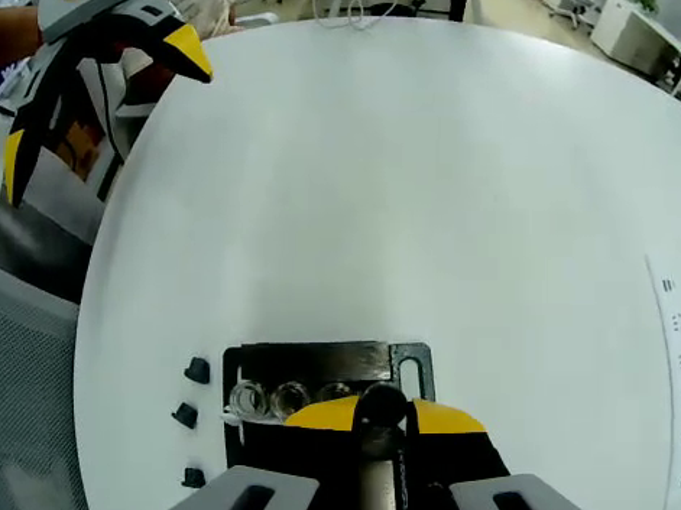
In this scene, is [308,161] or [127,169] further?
[127,169]

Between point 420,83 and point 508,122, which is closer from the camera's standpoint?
point 508,122

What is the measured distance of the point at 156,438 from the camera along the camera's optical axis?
0.570 feet

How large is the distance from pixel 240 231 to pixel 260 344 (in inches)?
4.37

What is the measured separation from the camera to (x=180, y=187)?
266mm

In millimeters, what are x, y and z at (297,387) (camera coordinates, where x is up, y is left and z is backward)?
(-65, 23, -141)

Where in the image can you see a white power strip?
[677,364]

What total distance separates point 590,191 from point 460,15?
0.548 metres

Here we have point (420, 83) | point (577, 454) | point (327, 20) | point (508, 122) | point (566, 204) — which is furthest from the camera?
point (327, 20)

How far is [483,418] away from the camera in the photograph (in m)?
0.169

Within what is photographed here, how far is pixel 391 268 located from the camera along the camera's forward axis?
0.218m

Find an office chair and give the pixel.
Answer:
(9, 393)

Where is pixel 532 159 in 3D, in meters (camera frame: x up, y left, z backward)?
(0.098, -0.191, -0.254)

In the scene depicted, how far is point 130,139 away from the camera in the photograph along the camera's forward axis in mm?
781

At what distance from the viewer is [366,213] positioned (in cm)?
23.8

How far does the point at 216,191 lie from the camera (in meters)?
0.259

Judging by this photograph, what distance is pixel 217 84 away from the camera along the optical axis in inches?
13.32

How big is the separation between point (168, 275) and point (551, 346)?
30.8 centimetres

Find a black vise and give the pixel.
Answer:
(320, 359)

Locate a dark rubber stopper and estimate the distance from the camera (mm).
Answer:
(379, 413), 119 mm

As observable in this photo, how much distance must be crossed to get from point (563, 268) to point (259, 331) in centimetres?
24.4
